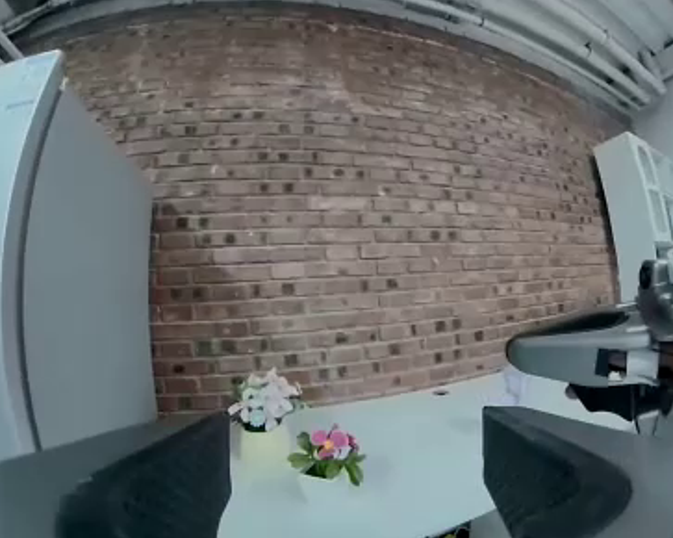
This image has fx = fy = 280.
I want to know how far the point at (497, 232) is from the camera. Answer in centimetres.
Its depth is about 113.4 cm.
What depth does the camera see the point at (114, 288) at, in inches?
24.2 in or so.
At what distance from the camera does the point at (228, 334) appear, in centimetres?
Maybe 89.9 cm.
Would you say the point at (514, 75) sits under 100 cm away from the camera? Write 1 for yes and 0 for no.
0
